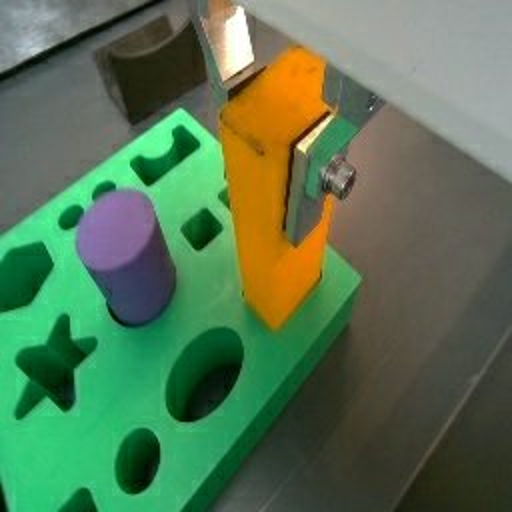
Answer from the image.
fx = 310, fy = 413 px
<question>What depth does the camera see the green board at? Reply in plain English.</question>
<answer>I'd say 191mm.</answer>
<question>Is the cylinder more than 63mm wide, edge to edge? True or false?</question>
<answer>false</answer>
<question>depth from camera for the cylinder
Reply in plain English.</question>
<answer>Maybe 187mm.</answer>
